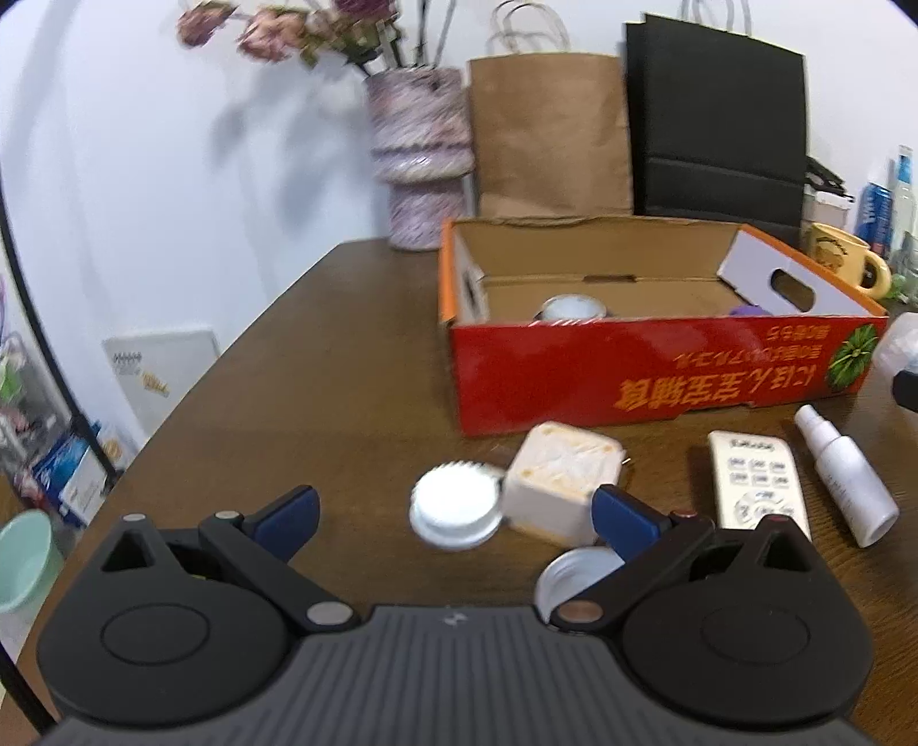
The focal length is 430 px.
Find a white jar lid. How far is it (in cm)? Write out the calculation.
Position in the image: (456, 508)
Edges: (410, 503), (499, 507)
Size in pixels = sqrt((499 - 410)^2 + (507 - 503)^2) = 89 px
Real size ≈ 4.0 cm
Distance from the camera = focal length * real size / size in pixels = 430 * 4.0 / 89 = 19.3 cm
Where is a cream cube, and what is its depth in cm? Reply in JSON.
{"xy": [560, 482], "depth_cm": 16.2}
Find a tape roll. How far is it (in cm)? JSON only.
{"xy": [571, 307], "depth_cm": 30.8}
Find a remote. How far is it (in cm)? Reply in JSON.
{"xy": [755, 485], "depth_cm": 16.0}
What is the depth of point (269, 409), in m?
0.278
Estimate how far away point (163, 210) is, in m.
0.648
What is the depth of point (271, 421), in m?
0.267
